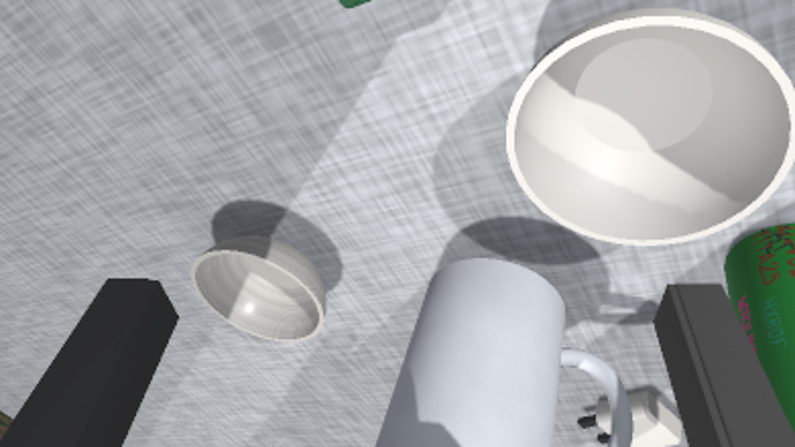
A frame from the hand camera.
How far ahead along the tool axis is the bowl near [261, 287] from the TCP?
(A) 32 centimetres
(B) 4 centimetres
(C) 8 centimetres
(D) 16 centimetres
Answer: (D) 16 centimetres
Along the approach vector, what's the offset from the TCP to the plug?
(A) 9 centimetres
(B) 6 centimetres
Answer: (A) 9 centimetres
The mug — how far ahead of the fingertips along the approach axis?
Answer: 5 centimetres
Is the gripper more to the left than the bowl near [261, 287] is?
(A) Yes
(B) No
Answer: (B) No
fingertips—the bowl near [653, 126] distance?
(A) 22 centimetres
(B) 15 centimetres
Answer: (B) 15 centimetres
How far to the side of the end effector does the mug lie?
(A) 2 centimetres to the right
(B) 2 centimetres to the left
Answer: (A) 2 centimetres to the right
